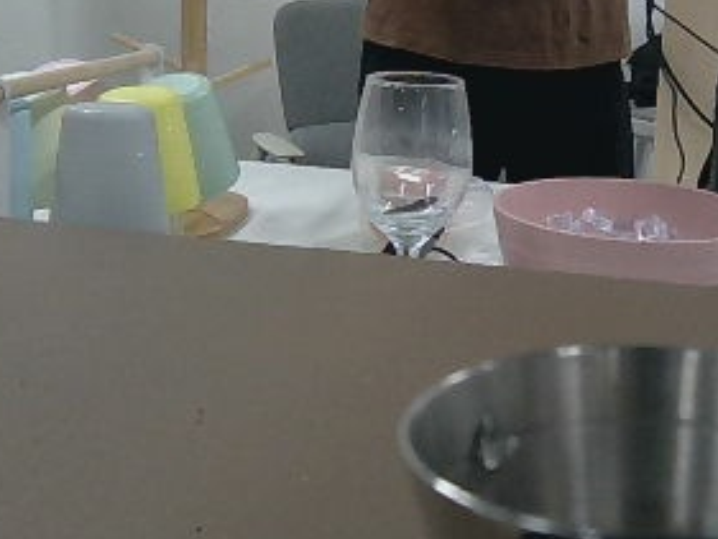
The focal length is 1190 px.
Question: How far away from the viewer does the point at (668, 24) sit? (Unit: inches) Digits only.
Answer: 46.4

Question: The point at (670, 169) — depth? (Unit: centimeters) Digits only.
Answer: 120.5

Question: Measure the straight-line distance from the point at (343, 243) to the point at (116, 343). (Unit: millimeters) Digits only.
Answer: 566

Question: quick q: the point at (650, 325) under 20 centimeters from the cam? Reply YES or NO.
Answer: NO

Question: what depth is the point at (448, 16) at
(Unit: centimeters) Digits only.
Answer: 159.5

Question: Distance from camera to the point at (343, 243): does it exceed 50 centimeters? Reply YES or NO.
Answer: YES

